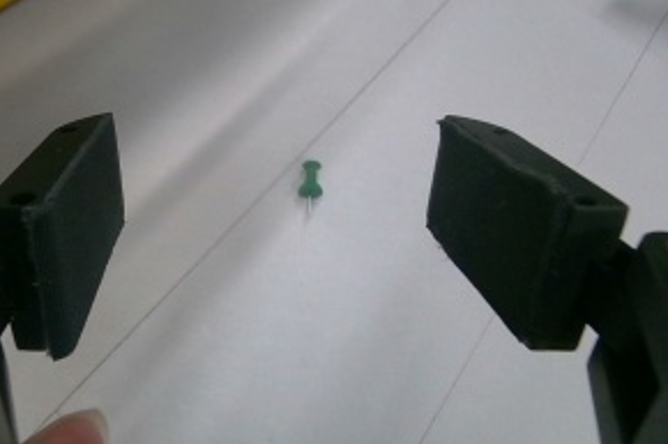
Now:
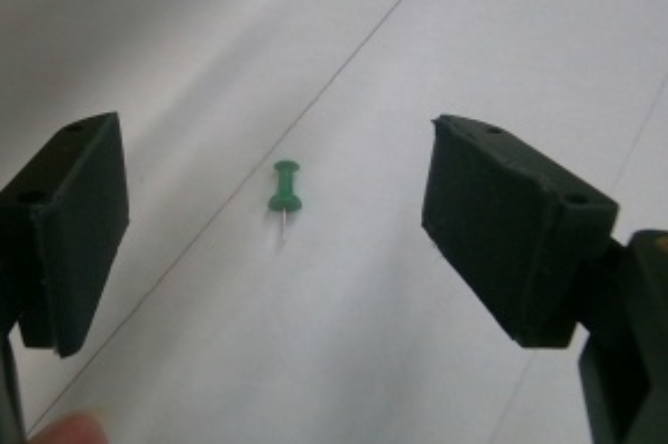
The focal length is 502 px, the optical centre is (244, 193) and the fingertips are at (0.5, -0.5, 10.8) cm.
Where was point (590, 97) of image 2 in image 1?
[545, 128]
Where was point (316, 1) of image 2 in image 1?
[334, 51]
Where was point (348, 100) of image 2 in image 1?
[359, 122]
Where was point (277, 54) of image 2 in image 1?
[304, 88]
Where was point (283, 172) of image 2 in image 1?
[309, 169]
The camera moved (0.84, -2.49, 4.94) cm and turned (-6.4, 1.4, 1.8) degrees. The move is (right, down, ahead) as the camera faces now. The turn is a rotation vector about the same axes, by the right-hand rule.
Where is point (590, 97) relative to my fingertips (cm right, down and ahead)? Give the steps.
Same point in image 1: (545, 128)
Lens distortion: small
With the camera's turn undone = (545, 128) rotated by (6.4, -1.4, -1.8) degrees = (532, 62)
Disparity in x = 532 - 590 = -58 px
Pixels from centre = 532 - 244 = 288 px
Depth = (focal length * move right - pixels from centre * move ahead) / disparity = (502 * 0.84 - 288 * 4.94) / (-58) = (421.68 - 1422.72) / (-58) = -1001.04 / (-58) = 17.3 cm
Right of the camera = (x - centre x) * depth / focal length = (590 - 244) * 17.3 / 502 = 11.9 cm
Down from the camera = (y - centre y) * depth / focal length = (97 - 193) * 17.3 / 502 = -3.3 cm
Offset = (right, down, depth) - fingertips = (11.9, -3.3, 17.3) - (0.5, -0.5, 10.8) = (11.4, -2.8, 6.5) cm
Between the fingers? no
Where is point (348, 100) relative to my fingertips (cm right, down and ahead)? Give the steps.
Same point in image 1: (359, 122)
Lens distortion: small
With the camera's turn undone = (359, 122) rotated by (6.4, -1.4, -1.8) degrees = (345, 61)
Disparity in y = 61 - 100 = -39 px
Pixels from centre = 61 - 193 = -132 px
Depth = (focal length * move down - pixels from centre * move ahead) / disparity = (502 * (-2.49) - (-132) * 4.94) / (-39) = (-1249.98 - (-652.08)) / (-39) = -597.9 / (-39) = 15.3 cm
Right of the camera = (x - centre x) * depth / focal length = (348 - 244) * 15.3 / 502 = 3.2 cm
Down from the camera = (y - centre y) * depth / focal length = (100 - 193) * 15.3 / 502 = -2.8 cm
Offset = (right, down, depth) - fingertips = (3.2, -2.8, 15.3) - (0.5, -0.5, 10.8) = (2.7, -2.3, 4.5) cm
Between the fingers? no
